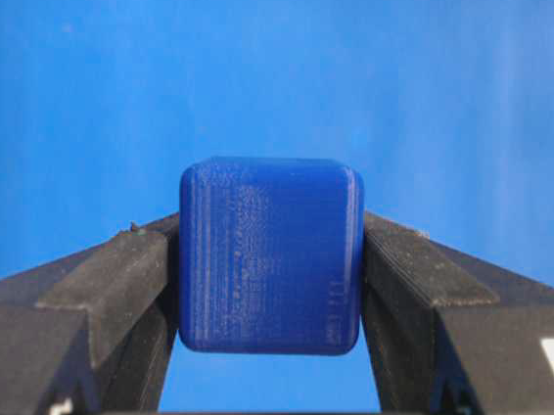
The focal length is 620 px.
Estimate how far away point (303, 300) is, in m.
0.125
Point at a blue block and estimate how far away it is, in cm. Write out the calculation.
Position in the image: (270, 253)
Edge pixels: (180, 253), (361, 258)
Apparent size = √((361 - 180)² + (258 - 253)²) = 181 px
Actual size ≈ 3.7 cm
Depth = focal length · actual size / apparent size = 620 · 3.7 / 181 = 12.7 cm
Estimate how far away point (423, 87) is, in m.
0.346
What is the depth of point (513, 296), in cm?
9.5
